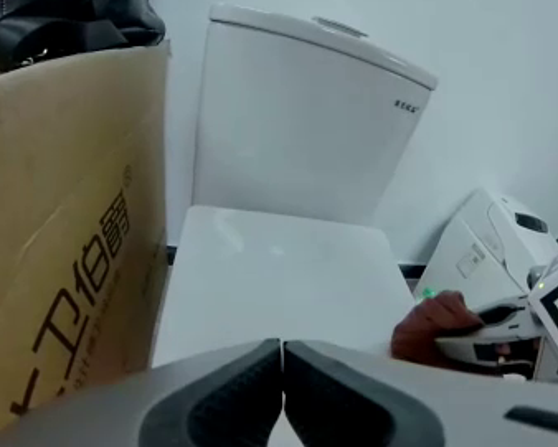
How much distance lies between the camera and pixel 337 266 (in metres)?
0.363

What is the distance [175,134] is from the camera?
1.755 feet

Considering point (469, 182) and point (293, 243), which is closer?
point (293, 243)

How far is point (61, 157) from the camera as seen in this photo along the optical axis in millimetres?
177

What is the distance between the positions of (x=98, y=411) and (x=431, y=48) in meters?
0.758

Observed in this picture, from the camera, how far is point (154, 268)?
579 mm

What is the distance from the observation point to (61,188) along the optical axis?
7.35 inches

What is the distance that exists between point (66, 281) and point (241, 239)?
221 millimetres

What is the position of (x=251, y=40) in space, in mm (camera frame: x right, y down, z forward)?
(-35, -233, 274)

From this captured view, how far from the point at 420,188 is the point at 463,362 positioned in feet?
2.138

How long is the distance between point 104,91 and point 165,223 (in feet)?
1.585

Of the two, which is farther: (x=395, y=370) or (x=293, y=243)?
(x=293, y=243)

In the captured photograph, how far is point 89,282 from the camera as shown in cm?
25.3

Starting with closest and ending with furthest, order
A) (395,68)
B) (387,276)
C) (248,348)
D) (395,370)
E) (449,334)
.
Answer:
(395,370)
(248,348)
(449,334)
(395,68)
(387,276)

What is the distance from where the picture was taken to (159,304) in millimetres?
660

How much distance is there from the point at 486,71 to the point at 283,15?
2.105 feet

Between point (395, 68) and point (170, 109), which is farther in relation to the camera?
point (170, 109)

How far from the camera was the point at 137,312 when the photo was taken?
45.1 cm

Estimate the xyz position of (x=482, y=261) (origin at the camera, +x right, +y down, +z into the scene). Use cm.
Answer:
(61.9, 11.6, 62.5)

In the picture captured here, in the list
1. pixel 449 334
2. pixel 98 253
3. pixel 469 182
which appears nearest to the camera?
pixel 449 334

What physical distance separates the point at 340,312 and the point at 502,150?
34.10 inches

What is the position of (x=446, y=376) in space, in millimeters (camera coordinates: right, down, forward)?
(55, 51, 64)

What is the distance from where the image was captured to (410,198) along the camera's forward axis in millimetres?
754
